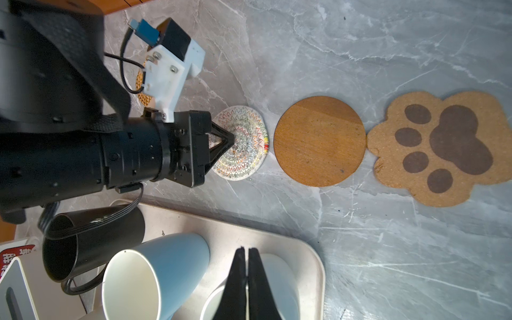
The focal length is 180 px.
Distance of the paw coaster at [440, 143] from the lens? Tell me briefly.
Maybe 19.0 cm.
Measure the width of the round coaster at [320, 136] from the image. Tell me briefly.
10.9 cm
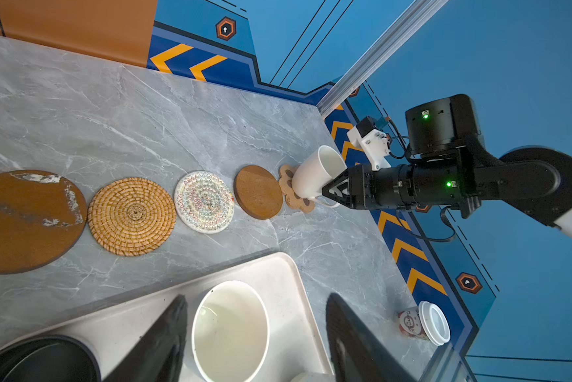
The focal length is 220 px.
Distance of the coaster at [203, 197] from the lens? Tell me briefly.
Maybe 37.4 cm.
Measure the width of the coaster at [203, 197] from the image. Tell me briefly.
9.8 cm
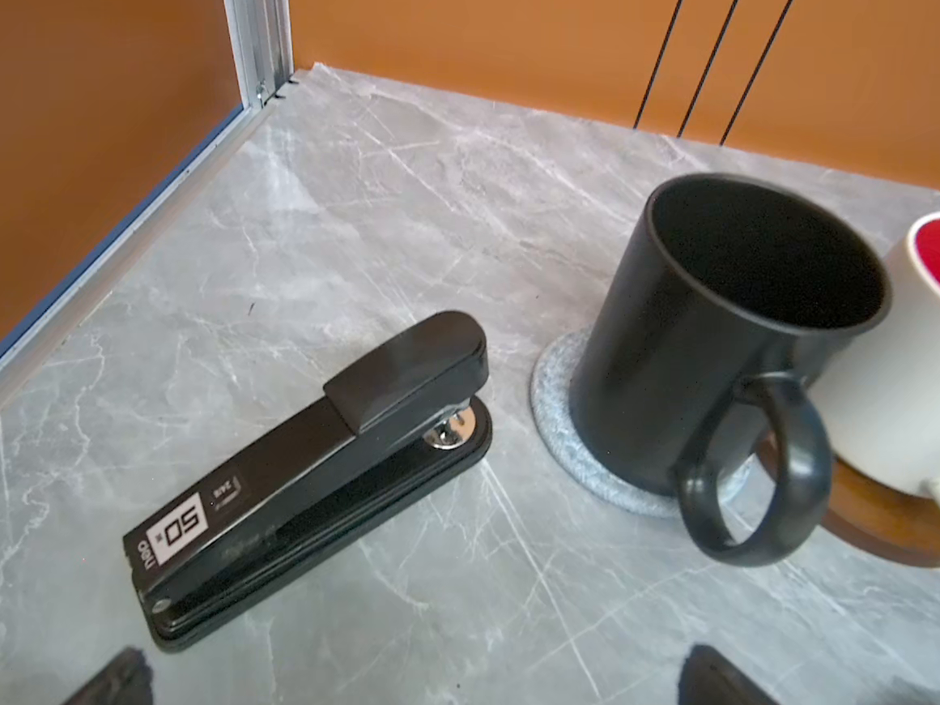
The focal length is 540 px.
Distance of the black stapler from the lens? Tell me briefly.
Maybe 20.0 cm.
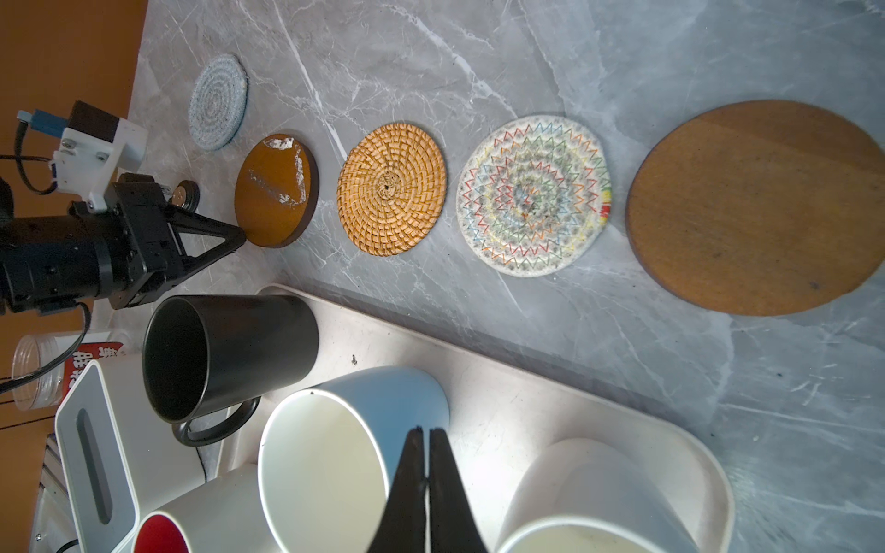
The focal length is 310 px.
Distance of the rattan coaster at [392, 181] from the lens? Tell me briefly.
Maybe 26.5 cm.
